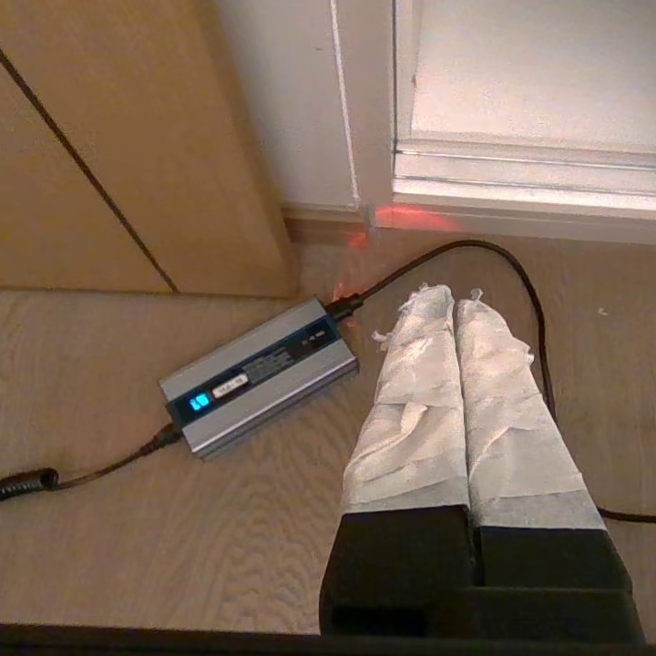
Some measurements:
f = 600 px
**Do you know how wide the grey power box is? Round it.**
The true width of the grey power box is 10 centimetres.

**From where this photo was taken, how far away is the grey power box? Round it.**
The grey power box appears at a camera distance of 71 centimetres.

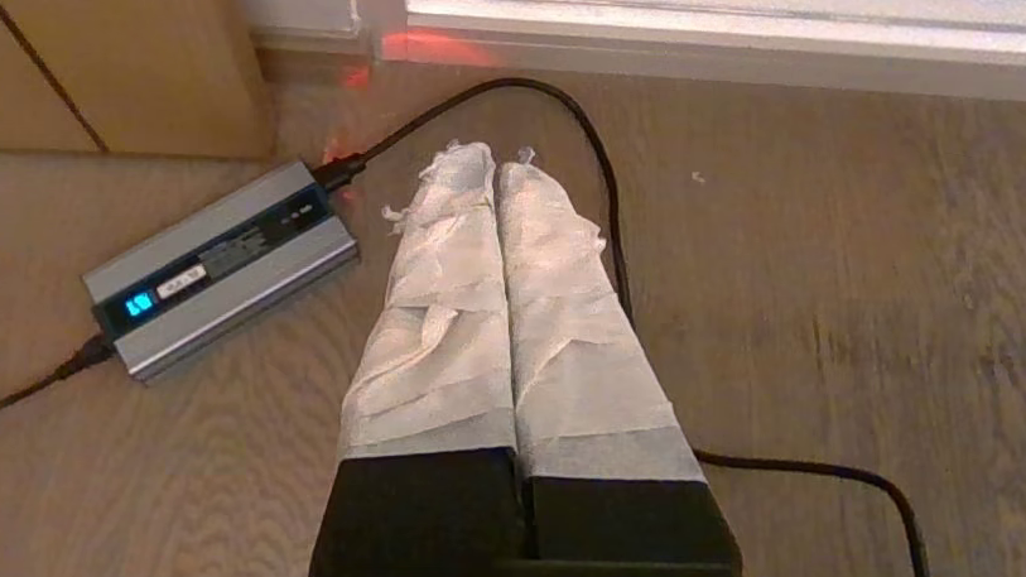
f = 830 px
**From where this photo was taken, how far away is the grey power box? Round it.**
The grey power box appears at a camera distance of 71 centimetres.

